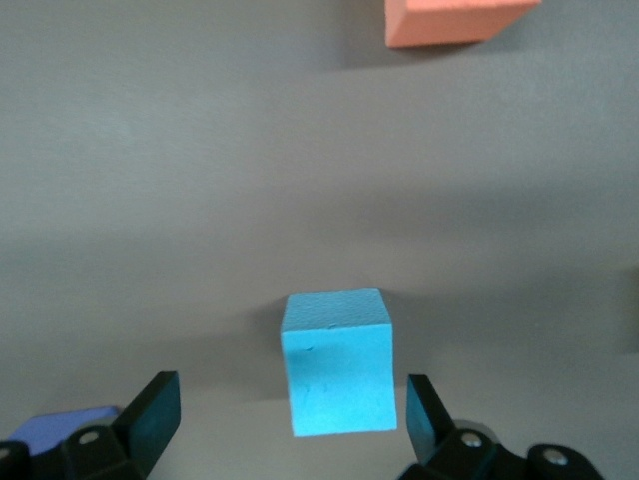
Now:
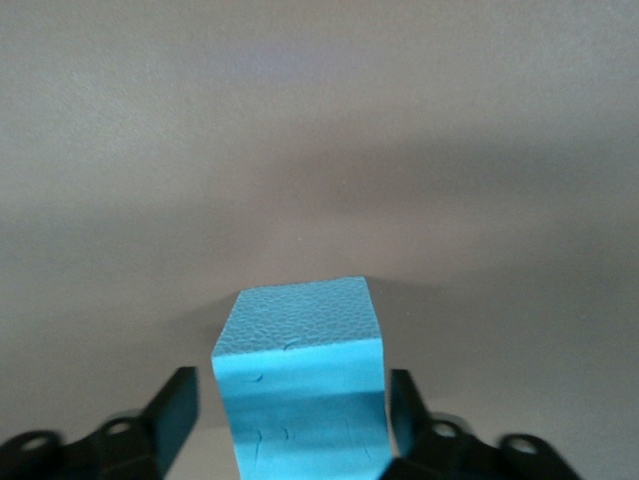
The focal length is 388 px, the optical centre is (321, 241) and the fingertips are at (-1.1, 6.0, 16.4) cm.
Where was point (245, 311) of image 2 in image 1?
[296, 307]
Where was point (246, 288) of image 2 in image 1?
[293, 293]
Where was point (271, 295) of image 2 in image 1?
[312, 298]
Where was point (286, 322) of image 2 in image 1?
[327, 314]
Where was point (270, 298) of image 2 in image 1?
[311, 300]
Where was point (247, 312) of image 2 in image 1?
[297, 308]
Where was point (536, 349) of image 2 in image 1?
[501, 348]
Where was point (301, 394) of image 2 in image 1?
[337, 360]
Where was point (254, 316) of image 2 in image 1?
[303, 310]
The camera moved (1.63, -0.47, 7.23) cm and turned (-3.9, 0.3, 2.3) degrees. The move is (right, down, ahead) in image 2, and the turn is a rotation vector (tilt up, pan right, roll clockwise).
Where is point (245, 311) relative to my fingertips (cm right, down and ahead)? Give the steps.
Match in image 1: (296, 307)
Lens distortion: small
Corrected for the turn = (296, 307) rotated by (3.9, -0.3, -2.3) degrees = (296, 281)
Shift in x = 296 - 245 = 51 px
Pixels from centre = 296 - 321 = -25 px
Depth = (focal length × move right - pixels from centre × move ahead) / shift = (388 × 1.63 - (-25) × 7.23) / 51 = (632.44 - (-180.75)) / 51 = 813.19 / 51 = 15.9 cm
Right of the camera = (x - centre x) × depth / focal length = (245 - 321) × 15.9 / 388 = -3.1 cm
Down from the camera = (y - centre y) × depth / focal length = (311 - 241) × 15.9 / 388 = 2.9 cm
Offset = (right, down, depth) - fingertips = (-3.1, 2.9, 15.9) - (-1.1, 6.0, 16.4) = (-2.0, -3.1, -0.5) cm
Between the fingers? no
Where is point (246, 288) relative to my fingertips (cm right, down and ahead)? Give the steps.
Match in image 1: (293, 293)
Lens distortion: small
Corrected for the turn = (293, 293) rotated by (3.9, -0.3, -2.3) degrees = (293, 267)
Shift in x = 293 - 246 = 47 px
Pixels from centre = 293 - 321 = -28 px
Depth = (focal length × move right - pixels from centre × move ahead) / shift = (388 × 1.63 - (-28) × 7.23) / 47 = (632.44 - (-202.44)) / 47 = 834.88 / 47 = 17.8 cm
Right of the camera = (x - centre x) × depth / focal length = (246 - 321) × 17.8 / 388 = -3.4 cm
Down from the camera = (y - centre y) × depth / focal length = (288 - 241) × 17.8 / 388 = 2.2 cm
Offset = (right, down, depth) - fingertips = (-3.4, 2.2, 17.8) - (-1.1, 6.0, 16.4) = (-2.3, -3.8, 1.4) cm
Between the fingers? no
